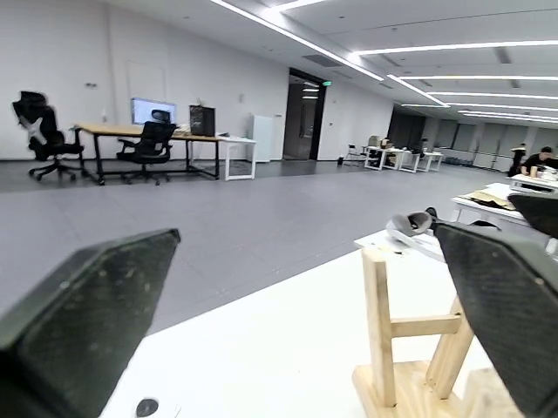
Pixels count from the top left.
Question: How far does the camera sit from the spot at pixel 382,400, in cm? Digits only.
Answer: 35.0

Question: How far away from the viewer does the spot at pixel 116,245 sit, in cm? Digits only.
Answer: 6.6

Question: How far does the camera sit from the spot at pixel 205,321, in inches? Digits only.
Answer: 19.4

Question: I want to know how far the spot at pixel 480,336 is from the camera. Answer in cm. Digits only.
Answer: 7.6

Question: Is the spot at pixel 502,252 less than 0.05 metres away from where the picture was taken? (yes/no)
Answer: no

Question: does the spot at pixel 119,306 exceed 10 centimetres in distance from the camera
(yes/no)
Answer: no

